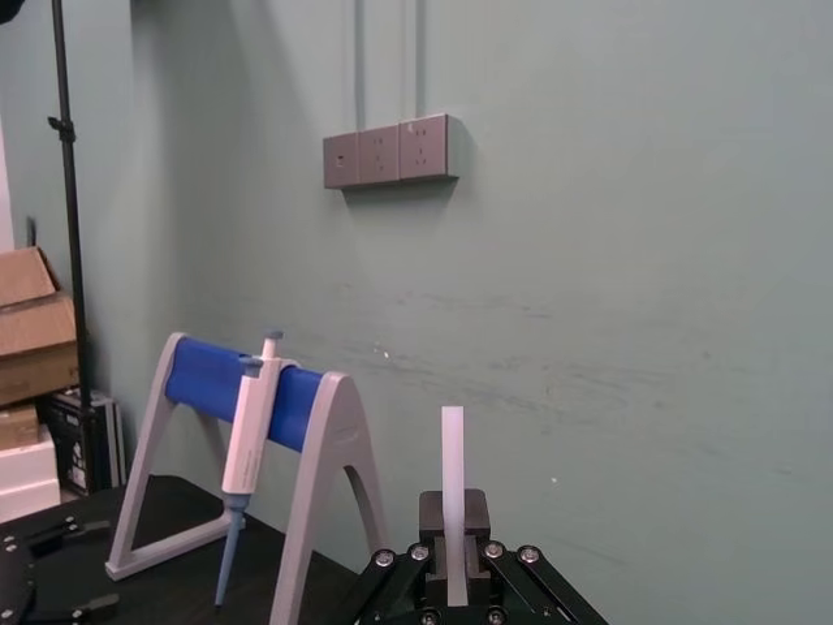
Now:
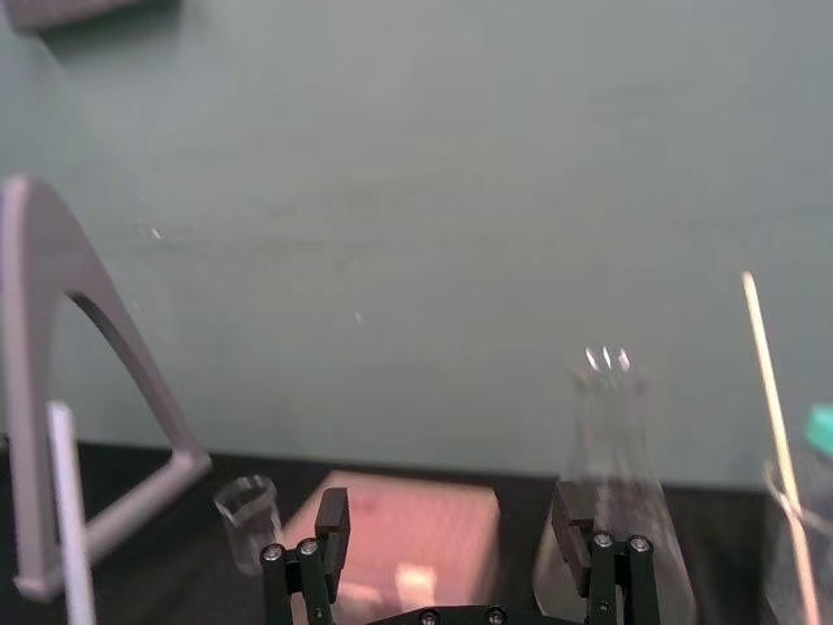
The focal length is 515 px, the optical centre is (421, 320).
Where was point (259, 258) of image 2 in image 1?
[471, 402]
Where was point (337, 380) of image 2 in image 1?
[519, 536]
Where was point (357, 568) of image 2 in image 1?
out of view
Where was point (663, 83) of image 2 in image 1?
out of view
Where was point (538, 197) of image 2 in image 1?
[782, 425]
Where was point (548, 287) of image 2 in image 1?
[779, 522]
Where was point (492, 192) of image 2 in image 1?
[727, 406]
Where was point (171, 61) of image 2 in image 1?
[436, 224]
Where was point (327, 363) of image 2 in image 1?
[512, 516]
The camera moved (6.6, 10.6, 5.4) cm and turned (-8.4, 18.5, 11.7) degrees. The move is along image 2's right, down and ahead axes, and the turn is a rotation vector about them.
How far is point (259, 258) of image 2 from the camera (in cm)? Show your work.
Same point in image 1: (471, 402)
Lens distortion: small
Corrected for the turn = (471, 402) rotated by (8.4, -18.5, -11.7) degrees = (312, 332)
Disparity in y = 332 - 258 = 74 px
Pixels from centre = 332 - 320 = 12 px
Depth = (focal length × move down - pixels from centre × move ahead) / disparity = (515 × 10.6 - 12 × 5.4) / 74 = (5459 - 64.8) / 74 = 5394.2 / 74 = 72.9 cm
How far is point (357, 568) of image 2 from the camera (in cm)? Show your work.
Same point in image 1: out of view, so can't triangulate
Depth by eye ≈ 27.3 cm
